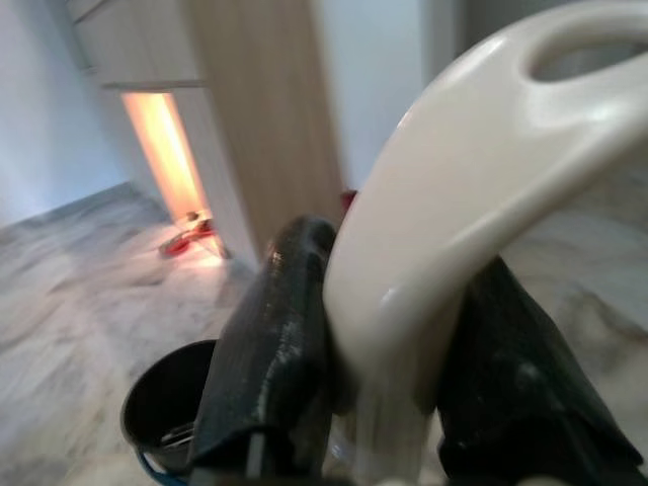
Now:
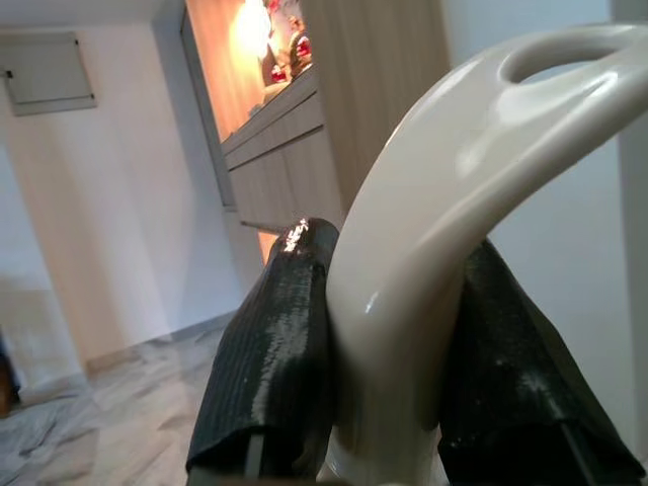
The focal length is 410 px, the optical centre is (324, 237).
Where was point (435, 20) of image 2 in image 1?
out of view
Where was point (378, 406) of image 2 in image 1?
on the gripper
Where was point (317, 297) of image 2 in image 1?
on the gripper
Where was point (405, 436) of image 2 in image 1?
on the gripper
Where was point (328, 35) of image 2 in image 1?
out of view
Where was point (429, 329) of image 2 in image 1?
on the gripper
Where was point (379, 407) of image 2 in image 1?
on the gripper
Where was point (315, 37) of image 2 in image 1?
out of view
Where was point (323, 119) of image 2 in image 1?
out of view
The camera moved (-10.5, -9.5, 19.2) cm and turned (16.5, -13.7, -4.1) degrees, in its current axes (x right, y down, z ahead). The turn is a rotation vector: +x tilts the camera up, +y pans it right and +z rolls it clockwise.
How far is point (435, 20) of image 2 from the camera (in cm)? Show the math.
Match in image 1: out of view, so can't triangulate
Depth ≈ 112.0 cm
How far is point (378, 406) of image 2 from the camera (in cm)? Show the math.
Match in image 1: it moves with the camera, so can't triangulate
Depth ≈ 6.5 cm
